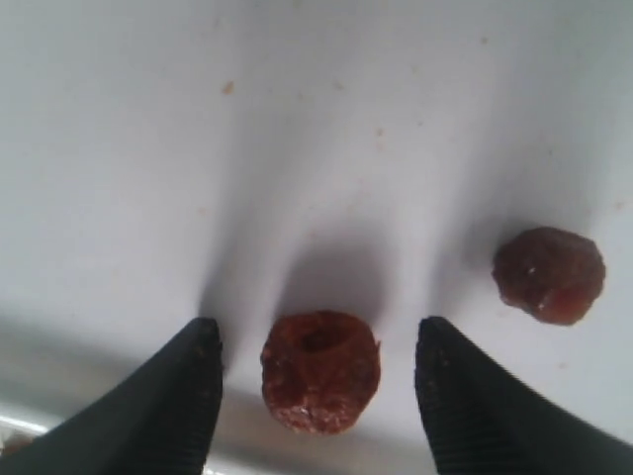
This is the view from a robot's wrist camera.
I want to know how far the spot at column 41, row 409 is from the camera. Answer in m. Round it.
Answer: 0.12m
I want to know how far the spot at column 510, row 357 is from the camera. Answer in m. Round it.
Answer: 0.14m
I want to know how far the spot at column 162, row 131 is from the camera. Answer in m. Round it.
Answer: 0.11m
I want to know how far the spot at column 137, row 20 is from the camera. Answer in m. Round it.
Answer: 0.11m
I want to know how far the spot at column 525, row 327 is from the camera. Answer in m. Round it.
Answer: 0.14m
